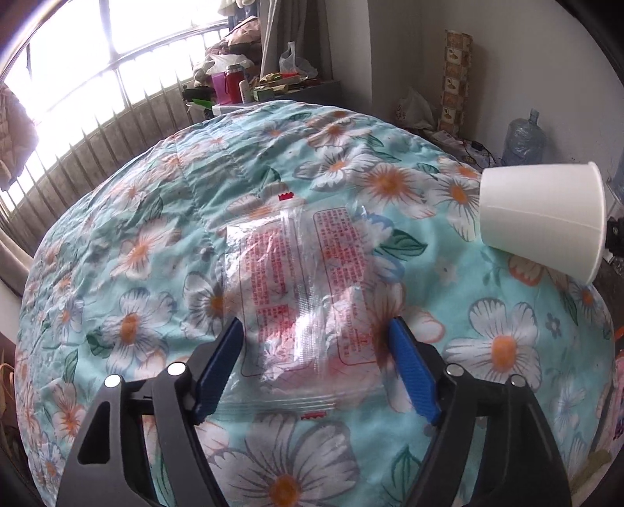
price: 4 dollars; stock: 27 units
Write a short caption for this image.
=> Gripper over a clear packet on floral fabric
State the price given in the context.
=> 4 dollars
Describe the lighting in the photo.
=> Bright daylight from the window at upper left
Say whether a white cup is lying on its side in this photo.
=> Yes, a white cup is lying on its side.
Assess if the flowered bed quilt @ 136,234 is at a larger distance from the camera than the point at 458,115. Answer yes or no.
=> no
